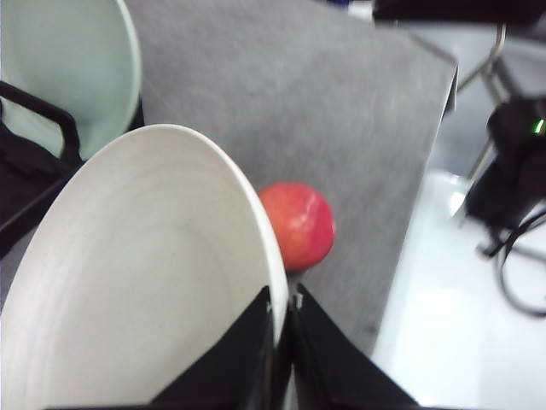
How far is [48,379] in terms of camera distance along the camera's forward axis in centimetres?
20.8

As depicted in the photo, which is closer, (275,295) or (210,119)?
(275,295)

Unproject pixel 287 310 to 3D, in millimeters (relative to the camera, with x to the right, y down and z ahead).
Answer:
(1, 30, 109)

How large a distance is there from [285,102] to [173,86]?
162 mm

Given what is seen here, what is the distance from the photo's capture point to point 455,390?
0.382 meters

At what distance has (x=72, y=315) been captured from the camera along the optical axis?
223 millimetres

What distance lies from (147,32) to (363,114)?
37.2 centimetres

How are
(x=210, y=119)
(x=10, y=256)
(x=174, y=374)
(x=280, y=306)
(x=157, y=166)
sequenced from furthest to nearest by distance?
(x=210, y=119) → (x=10, y=256) → (x=157, y=166) → (x=174, y=374) → (x=280, y=306)

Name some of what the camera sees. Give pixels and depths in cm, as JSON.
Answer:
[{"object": "pomegranate", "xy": [299, 224], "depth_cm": 32.2}]

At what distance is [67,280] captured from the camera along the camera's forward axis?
0.230m

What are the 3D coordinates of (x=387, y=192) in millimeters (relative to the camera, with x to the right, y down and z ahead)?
(129, -15, 481)

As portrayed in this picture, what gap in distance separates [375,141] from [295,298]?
1.555 ft

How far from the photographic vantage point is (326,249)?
0.340 metres

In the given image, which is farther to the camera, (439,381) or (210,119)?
(210,119)

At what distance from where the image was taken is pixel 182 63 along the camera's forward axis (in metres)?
0.592

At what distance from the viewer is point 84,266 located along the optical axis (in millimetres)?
230

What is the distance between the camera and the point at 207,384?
73mm

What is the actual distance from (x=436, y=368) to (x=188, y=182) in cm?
33.5
